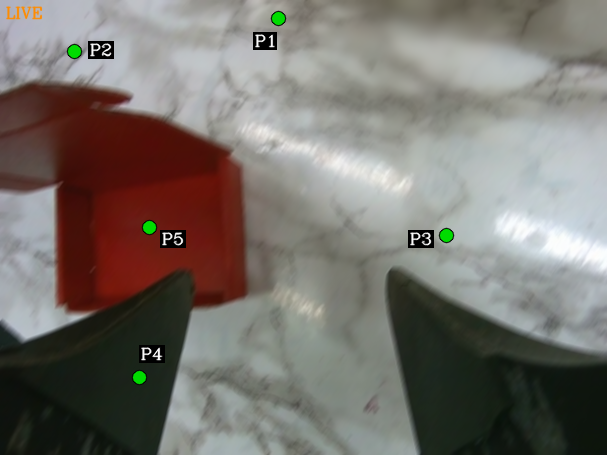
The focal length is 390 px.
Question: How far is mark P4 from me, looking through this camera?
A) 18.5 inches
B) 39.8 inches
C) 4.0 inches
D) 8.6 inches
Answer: C

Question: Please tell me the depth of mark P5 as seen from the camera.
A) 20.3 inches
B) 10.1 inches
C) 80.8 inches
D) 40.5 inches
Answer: B

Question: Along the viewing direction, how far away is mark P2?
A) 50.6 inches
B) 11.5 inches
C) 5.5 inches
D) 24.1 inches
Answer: B

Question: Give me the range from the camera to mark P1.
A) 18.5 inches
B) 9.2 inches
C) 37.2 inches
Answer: B

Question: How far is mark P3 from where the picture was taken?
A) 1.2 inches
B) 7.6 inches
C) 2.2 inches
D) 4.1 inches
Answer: B

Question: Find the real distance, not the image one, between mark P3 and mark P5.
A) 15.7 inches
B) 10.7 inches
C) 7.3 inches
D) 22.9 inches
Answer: C

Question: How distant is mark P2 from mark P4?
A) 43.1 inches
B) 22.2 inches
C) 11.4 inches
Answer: C

